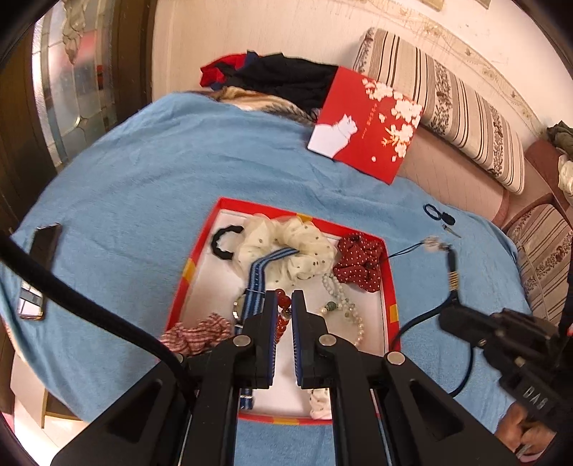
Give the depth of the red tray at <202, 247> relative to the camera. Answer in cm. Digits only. 25.9
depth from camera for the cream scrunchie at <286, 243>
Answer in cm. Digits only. 27.0
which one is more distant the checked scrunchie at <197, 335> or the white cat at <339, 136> white cat
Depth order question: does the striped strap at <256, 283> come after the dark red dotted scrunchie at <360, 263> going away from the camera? no
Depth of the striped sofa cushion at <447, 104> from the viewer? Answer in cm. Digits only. 40.4
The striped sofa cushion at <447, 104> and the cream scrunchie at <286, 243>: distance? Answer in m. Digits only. 0.617
